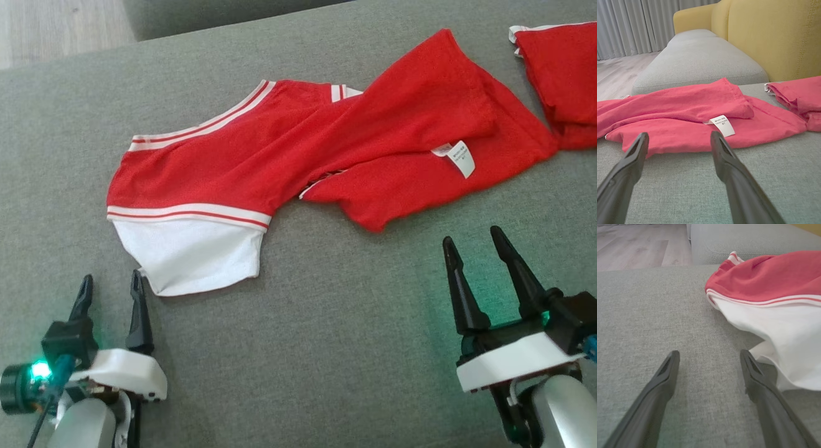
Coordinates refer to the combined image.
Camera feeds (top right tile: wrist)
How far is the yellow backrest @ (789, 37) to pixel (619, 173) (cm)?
61.9 cm
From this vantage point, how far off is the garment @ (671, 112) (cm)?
23.8 cm
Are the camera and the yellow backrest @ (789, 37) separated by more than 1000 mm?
No
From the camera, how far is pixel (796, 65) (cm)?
55.0 cm
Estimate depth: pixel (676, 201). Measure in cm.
14.3 cm
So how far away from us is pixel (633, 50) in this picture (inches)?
131.2 in
